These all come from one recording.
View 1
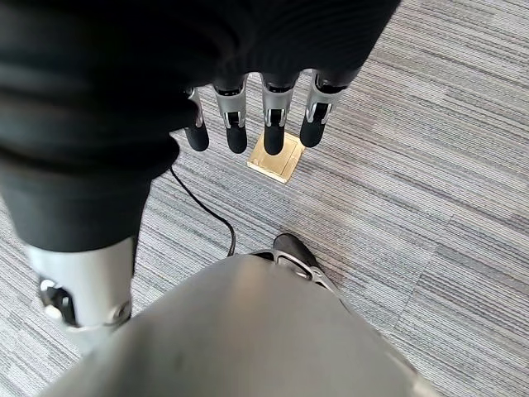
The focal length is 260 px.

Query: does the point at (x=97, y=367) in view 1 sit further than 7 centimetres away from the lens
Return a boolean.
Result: True
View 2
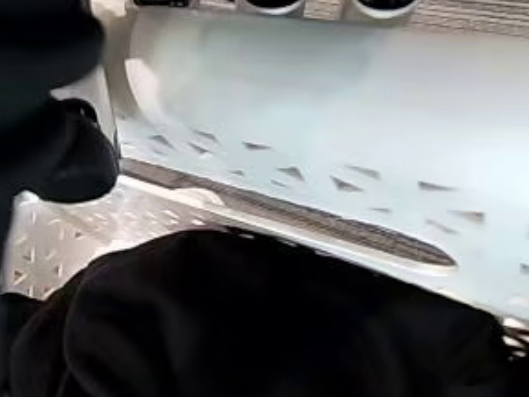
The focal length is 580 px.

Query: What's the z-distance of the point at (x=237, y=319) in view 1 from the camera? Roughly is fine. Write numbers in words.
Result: Eight centimetres.
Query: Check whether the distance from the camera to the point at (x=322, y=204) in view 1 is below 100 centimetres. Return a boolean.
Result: True
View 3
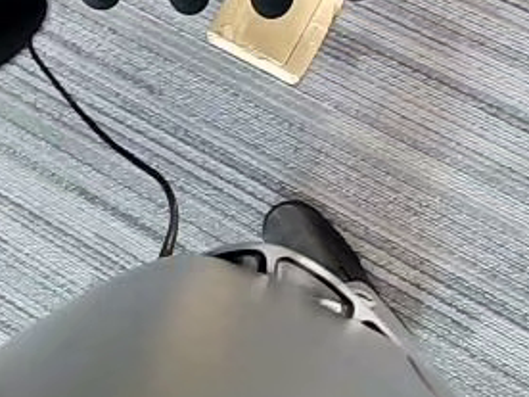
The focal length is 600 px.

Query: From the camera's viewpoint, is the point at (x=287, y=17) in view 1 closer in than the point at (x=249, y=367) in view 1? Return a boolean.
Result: True
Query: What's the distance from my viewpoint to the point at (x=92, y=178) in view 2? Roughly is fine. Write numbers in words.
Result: Ten centimetres.
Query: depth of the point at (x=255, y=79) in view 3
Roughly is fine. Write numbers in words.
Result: Fifty-seven centimetres.
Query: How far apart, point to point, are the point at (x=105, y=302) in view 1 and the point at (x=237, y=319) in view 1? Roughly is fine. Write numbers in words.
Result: Four centimetres.
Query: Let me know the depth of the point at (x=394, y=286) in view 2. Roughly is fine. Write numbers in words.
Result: Sixteen centimetres.
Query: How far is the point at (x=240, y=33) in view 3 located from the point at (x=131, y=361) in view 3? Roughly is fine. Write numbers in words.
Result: Forty-six centimetres.
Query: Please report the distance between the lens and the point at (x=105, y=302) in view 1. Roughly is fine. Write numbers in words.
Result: Eight centimetres.
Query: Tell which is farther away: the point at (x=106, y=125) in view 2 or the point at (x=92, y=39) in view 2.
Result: The point at (x=106, y=125) in view 2.
